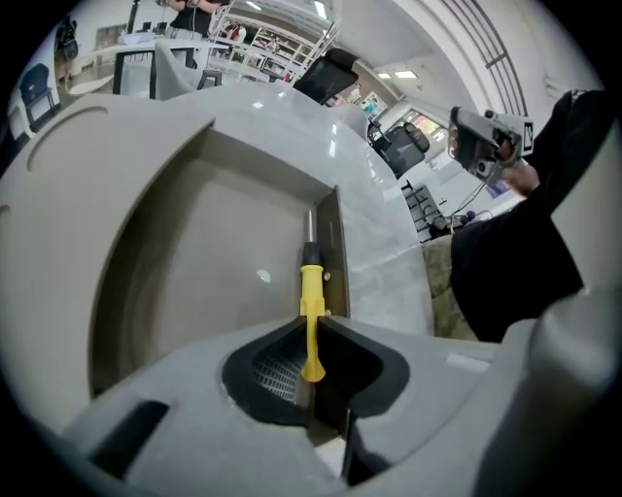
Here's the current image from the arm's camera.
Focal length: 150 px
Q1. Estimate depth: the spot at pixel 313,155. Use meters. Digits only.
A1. 0.243

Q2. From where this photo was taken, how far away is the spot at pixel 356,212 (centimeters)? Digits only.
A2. 24.5

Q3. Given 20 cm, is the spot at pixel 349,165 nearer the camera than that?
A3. No.

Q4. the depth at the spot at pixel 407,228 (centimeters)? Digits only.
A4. 39.0

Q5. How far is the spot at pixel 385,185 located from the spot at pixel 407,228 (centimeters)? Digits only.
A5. 15.4

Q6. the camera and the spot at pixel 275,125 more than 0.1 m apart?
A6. Yes.

